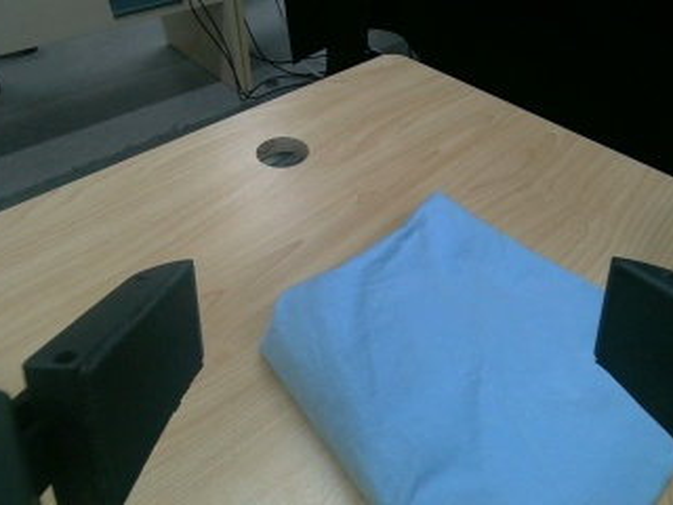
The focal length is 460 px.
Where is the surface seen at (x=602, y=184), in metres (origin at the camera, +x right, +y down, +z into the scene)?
(0.245, -0.063, 0.411)

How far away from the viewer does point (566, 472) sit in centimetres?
21.2

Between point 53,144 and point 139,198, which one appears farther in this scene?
point 53,144

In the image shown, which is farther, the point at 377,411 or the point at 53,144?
the point at 53,144

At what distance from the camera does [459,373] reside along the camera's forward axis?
0.237 m

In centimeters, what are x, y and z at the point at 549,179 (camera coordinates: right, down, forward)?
(19.7, -6.7, 41.3)

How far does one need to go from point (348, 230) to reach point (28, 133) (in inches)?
61.84

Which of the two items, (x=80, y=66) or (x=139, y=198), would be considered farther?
(x=80, y=66)

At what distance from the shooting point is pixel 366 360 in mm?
230

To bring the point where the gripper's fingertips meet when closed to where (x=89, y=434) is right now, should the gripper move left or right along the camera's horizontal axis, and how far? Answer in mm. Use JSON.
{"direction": "left", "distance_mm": 45}

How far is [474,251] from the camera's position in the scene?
0.998ft

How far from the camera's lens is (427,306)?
0.262m

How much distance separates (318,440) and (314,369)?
1.84 inches

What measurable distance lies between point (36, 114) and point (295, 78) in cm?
91.7

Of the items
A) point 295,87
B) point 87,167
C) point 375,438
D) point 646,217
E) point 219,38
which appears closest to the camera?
point 375,438

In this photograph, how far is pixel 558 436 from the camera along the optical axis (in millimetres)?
225

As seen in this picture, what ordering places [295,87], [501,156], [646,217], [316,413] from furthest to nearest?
[295,87] → [501,156] → [646,217] → [316,413]

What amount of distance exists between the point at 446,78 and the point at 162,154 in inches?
13.24

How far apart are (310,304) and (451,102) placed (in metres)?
0.355

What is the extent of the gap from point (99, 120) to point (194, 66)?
0.486 m

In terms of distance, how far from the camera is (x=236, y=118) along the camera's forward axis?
1.559 ft

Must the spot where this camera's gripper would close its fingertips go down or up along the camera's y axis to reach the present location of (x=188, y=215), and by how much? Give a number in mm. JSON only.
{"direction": "up", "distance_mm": 37}

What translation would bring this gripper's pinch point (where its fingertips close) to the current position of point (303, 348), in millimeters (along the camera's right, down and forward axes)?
(-30, 43, 127)

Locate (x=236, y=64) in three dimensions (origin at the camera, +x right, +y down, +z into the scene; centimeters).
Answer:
(-34.8, -65.9, 160.5)

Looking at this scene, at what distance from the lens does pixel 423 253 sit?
0.946ft

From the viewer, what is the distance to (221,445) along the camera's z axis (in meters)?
0.249

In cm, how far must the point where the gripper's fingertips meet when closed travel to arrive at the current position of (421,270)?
17.1
